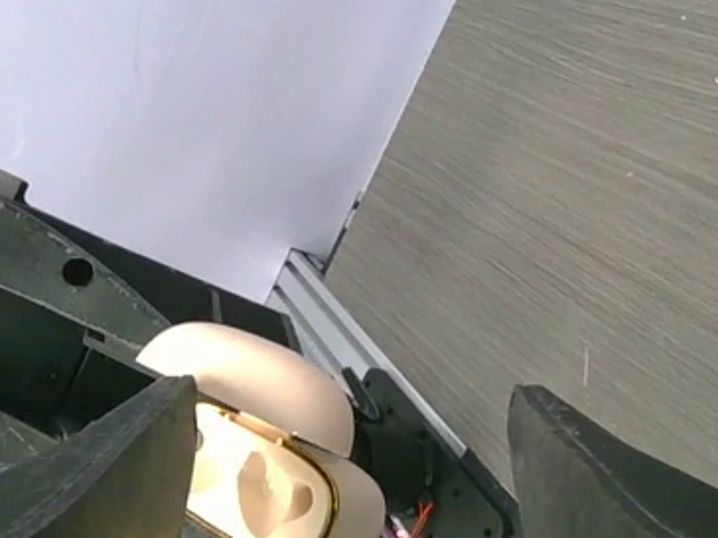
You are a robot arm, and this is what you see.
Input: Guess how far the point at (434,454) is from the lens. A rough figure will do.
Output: Approximately 554 mm.
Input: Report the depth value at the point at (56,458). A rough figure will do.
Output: Approximately 101 mm.
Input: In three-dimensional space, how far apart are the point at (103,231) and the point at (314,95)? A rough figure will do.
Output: Approximately 236 mm.
